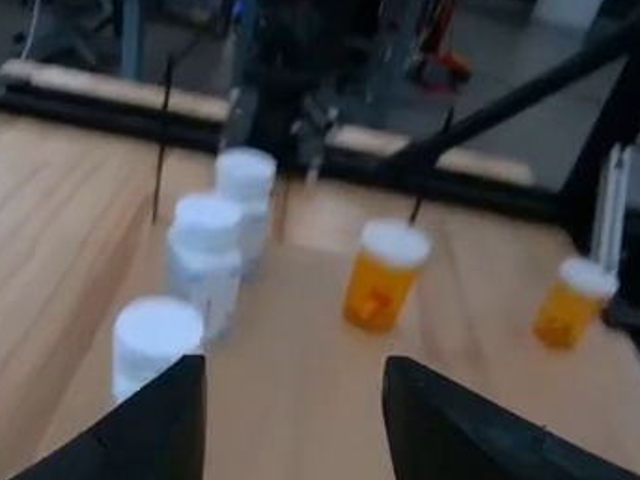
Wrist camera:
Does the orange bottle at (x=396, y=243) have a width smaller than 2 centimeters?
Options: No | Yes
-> No
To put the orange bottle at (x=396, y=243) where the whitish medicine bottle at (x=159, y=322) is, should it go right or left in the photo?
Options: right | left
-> left
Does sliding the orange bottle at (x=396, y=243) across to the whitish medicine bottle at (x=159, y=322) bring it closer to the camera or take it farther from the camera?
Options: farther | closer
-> closer
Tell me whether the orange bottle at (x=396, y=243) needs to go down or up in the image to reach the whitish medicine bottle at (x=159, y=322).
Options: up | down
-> down
